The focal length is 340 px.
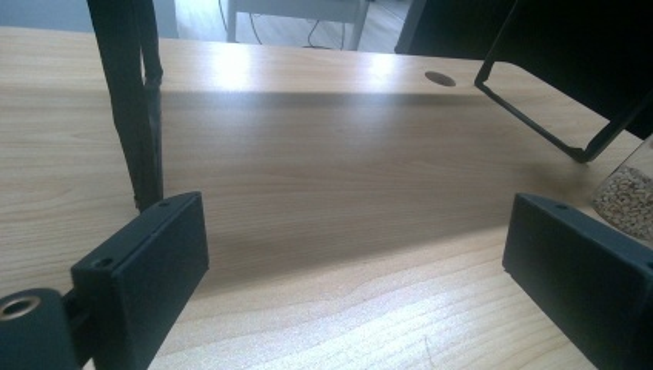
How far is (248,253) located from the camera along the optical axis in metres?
0.200

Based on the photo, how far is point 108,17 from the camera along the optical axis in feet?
0.406

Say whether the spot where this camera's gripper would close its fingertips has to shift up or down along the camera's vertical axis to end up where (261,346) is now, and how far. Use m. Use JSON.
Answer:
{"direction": "down", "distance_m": 0.070}

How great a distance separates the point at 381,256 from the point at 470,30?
4.448ft

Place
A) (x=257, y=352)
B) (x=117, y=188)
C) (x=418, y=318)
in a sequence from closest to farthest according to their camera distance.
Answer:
(x=257, y=352) → (x=418, y=318) → (x=117, y=188)

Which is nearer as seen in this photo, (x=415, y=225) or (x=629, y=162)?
(x=415, y=225)

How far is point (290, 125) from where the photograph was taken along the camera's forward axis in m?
0.317

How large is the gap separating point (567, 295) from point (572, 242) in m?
0.012

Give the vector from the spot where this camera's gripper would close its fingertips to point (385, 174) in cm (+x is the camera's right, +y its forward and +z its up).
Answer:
(4.1, 17.4, 1.6)

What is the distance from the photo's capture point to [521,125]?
42.7cm

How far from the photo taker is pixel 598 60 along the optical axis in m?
0.657

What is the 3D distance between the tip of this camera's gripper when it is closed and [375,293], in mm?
102

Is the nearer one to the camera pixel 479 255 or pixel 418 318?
pixel 418 318

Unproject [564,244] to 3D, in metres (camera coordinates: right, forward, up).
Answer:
(0.055, 0.076, -0.014)

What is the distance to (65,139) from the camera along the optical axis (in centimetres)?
24.3

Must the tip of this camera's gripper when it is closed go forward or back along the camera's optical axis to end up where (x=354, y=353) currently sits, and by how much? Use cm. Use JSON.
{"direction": "forward", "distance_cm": 5.3}

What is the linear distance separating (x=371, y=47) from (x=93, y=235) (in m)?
2.478

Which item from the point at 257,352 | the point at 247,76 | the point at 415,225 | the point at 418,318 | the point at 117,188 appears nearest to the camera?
the point at 257,352

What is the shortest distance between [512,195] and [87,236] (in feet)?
1.068

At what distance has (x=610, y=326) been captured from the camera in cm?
6.5

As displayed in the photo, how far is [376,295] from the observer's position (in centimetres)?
19.5

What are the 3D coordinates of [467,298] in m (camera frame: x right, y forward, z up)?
(0.087, 0.207, -0.070)

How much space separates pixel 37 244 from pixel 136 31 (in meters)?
0.131

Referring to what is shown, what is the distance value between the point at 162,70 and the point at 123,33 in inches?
9.90

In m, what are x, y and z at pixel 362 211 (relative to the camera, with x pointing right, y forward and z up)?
(0.027, 0.247, -0.020)

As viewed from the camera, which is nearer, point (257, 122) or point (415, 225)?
point (415, 225)

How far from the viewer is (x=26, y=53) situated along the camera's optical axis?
32.4cm
